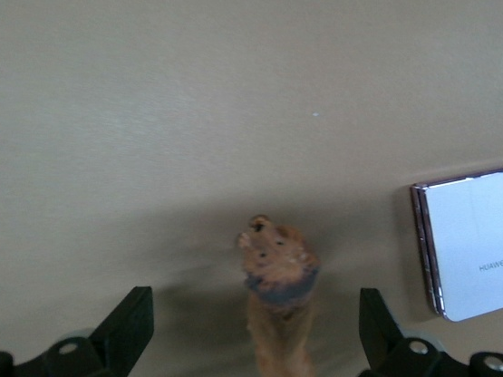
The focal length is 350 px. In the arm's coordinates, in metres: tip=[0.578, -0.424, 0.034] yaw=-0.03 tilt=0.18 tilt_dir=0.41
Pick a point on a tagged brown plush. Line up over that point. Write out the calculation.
Tagged brown plush: pixel (281, 268)
Where the gripper would land: (257, 296)
Error right in the image ~ 0.009 m
Error up in the image ~ 0.018 m
Image right, in the arm's axes = (cos(yaw), sin(yaw)) = (cos(-0.03), sin(-0.03)) = (1.000, -0.030)
Image up, in the arm's axes = (-sin(yaw), cos(yaw)) = (0.030, 1.000)
Move = error right * image right + error up * image up = 0.009 * (1.000, -0.030) + 0.018 * (0.030, 1.000) = (0.010, 0.018) m
New position = tip + move = (0.578, -0.424) + (0.010, 0.018) = (0.588, -0.406) m
Length of the move = sqrt(0.010**2 + 0.018**2) = 0.021 m
Already lined up (within 0.02 m)? 0.021 >= 0.02, so no
